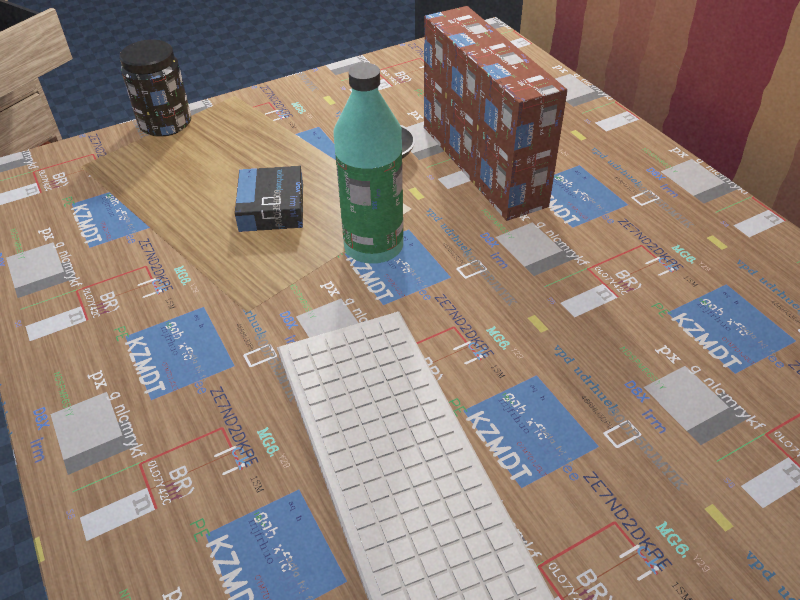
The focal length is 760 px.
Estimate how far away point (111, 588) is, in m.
0.596
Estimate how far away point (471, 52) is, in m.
0.859
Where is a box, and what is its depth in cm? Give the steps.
Pixel: (269, 199)
Endpoints: (236, 200), (302, 196)
Size in the image = √((302 - 236)² + (200 - 196)²) = 66 px
Actual size ≈ 7.7 cm
Distance = focal length · actual size / size in the image = 760 · 7.7 / 66 = 88.7 cm
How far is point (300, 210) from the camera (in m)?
0.877
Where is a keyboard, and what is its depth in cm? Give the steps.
Pixel: (404, 471)
Endpoints: (337, 515), (470, 444)
Size in the image = √((470 - 337)² + (515 - 444)²) = 151 px
Actual size ≈ 13.1 cm
Distance = focal length · actual size / size in the image = 760 · 13.1 / 151 = 65.9 cm
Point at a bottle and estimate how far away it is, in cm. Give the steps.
Pixel: (369, 170)
Endpoints: (336, 164), (401, 162)
Size in the image = √((401 - 336)² + (164 - 162)²) = 65 px
Actual size ≈ 6.6 cm
Distance = focal length · actual size / size in the image = 760 · 6.6 / 65 = 77.2 cm
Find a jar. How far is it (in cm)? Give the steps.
Pixel: (155, 87)
Endpoints: (129, 96), (181, 80)
Size in the image = √((181 - 129)² + (96 - 80)²) = 54 px
Actual size ≈ 6.9 cm
Distance = focal length · actual size / size in the image = 760 · 6.9 / 54 = 97.1 cm
